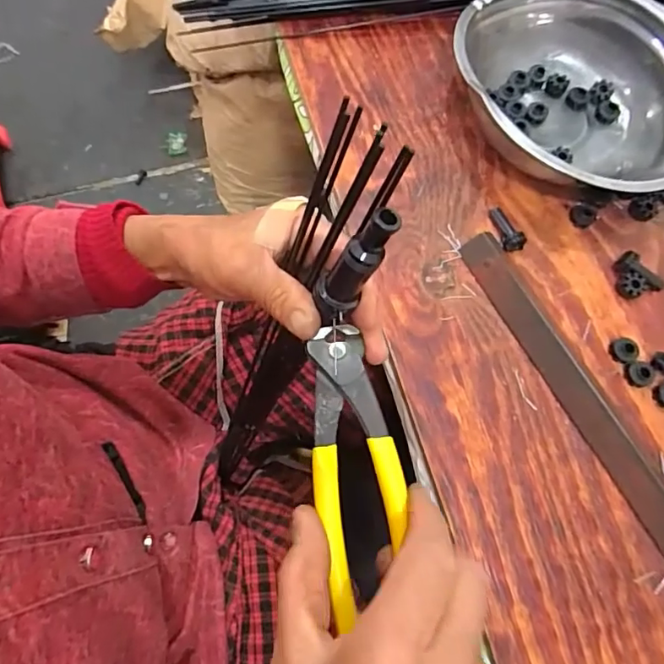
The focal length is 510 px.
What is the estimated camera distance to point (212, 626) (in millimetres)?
435

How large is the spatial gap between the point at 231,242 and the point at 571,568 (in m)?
0.318

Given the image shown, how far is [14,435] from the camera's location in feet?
0.783

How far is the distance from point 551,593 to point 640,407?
5.97 inches

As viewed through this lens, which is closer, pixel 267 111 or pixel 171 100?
pixel 267 111

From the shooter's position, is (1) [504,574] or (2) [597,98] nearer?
(1) [504,574]

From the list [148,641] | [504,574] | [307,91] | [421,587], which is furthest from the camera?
[307,91]

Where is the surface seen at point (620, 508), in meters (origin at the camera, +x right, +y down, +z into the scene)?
(0.201, 0.123, 0.387)

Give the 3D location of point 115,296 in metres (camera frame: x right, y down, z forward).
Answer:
(-0.152, -0.025, 0.346)

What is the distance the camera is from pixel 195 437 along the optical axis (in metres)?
0.499

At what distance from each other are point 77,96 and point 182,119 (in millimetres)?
333

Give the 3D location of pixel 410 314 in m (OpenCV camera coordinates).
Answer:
(0.060, -0.016, 0.414)

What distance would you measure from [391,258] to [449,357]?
95 millimetres

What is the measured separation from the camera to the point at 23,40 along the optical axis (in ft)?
4.633

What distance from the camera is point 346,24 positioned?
49.0cm

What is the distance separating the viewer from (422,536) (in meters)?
0.221

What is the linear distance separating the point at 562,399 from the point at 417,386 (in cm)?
10.8

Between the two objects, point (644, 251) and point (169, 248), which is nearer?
point (169, 248)

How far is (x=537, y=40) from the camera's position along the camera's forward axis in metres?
0.470

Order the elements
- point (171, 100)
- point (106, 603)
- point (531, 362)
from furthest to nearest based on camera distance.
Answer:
point (171, 100) > point (531, 362) > point (106, 603)

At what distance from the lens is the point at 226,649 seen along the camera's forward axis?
0.434 meters

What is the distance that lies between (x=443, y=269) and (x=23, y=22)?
1.693 m

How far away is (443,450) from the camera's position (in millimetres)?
389
